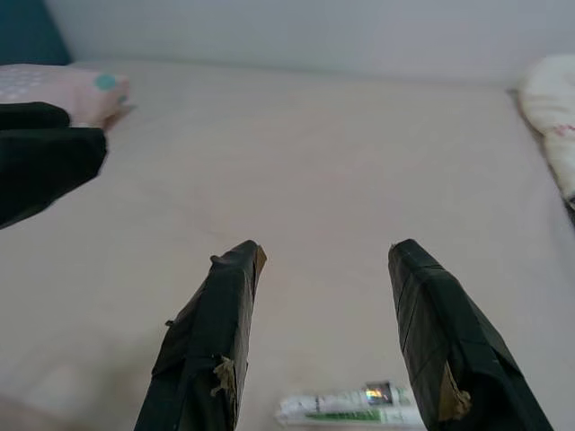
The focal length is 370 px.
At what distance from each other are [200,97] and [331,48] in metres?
0.334

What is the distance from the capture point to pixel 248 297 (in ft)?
0.272

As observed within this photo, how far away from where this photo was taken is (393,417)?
0.345 meters

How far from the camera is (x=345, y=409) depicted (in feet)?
1.151

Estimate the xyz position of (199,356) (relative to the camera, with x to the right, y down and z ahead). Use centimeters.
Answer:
(-1.5, 2.5, 6.3)

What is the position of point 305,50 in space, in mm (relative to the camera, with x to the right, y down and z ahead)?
(44, -397, 900)

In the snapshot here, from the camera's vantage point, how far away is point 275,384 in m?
0.387

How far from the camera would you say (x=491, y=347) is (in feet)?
0.211

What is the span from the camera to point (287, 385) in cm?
38.5

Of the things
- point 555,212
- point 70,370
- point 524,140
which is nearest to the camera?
point 70,370

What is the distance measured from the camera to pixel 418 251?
9.3cm

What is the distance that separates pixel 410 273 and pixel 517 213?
1.804ft

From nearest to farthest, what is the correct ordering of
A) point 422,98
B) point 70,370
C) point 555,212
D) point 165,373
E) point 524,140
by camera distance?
point 165,373 < point 70,370 < point 555,212 < point 524,140 < point 422,98

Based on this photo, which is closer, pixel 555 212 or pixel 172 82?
pixel 555 212

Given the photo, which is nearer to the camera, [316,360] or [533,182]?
[316,360]

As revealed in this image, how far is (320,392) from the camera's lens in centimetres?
37.5

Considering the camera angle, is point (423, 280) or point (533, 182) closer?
point (423, 280)

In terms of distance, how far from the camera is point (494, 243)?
502 millimetres

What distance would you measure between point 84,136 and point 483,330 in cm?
13.3

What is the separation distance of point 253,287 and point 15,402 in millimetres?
474

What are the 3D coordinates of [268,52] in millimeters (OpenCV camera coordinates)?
(-48, -405, 928)

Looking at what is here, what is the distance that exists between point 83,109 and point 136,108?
0.475 feet

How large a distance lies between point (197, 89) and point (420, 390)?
35.79 inches
